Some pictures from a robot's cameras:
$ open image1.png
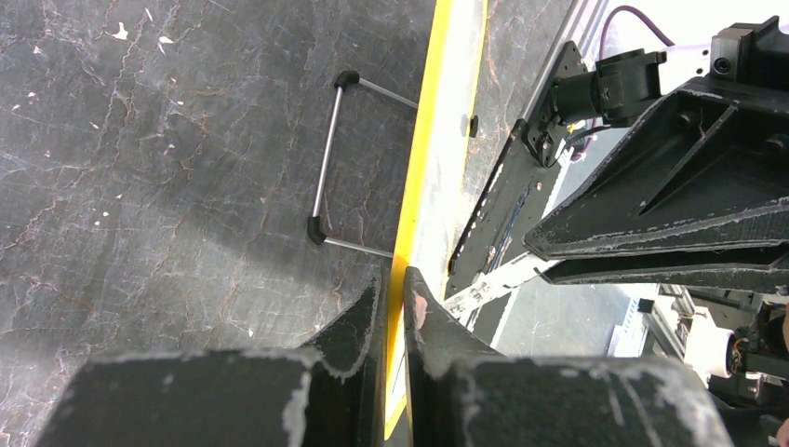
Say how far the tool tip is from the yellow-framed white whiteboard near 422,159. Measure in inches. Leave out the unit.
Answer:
1.8
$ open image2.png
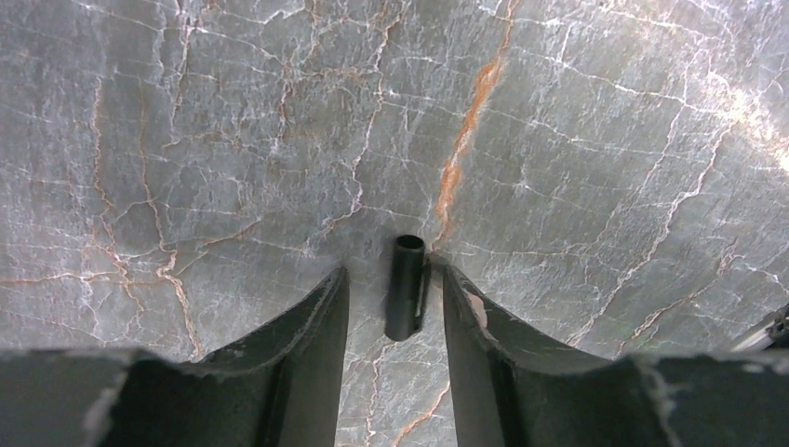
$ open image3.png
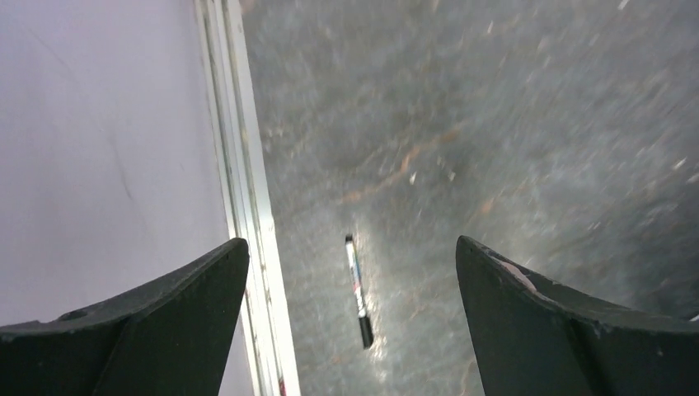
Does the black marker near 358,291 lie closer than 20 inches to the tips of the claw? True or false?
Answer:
true
